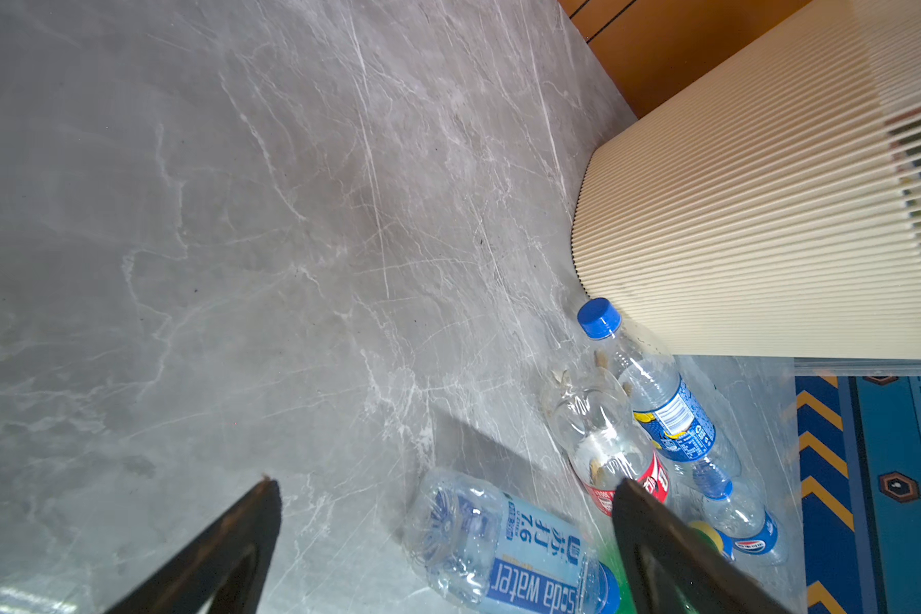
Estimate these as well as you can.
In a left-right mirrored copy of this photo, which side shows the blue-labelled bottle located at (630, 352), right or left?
left

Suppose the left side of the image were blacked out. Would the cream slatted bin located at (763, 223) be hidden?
no

